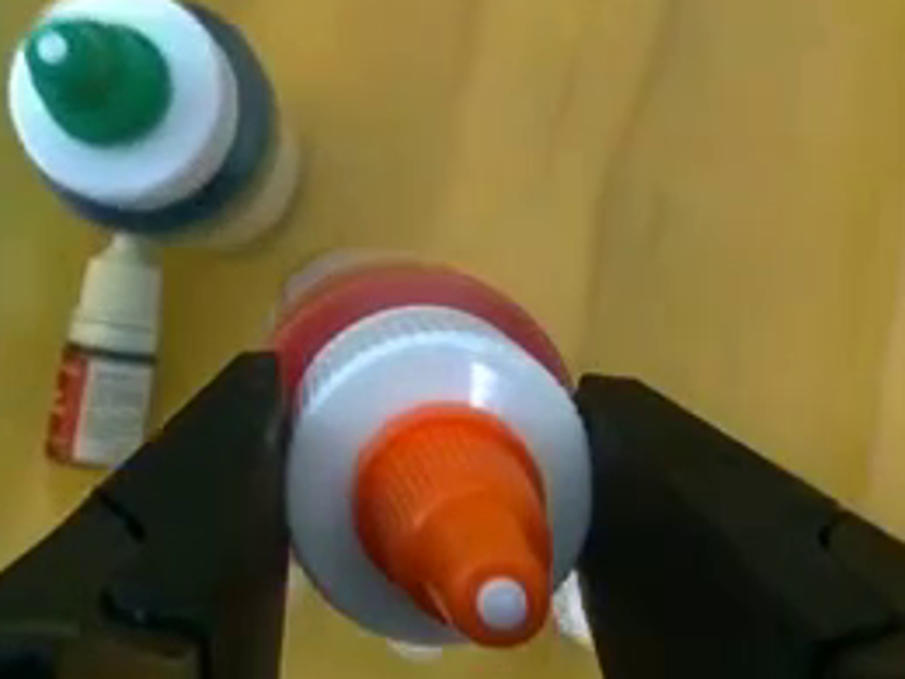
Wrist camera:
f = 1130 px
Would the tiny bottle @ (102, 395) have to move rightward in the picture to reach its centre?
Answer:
yes
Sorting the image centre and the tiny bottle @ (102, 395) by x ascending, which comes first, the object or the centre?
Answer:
the object
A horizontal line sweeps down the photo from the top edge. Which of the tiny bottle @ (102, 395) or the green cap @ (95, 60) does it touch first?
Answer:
the green cap
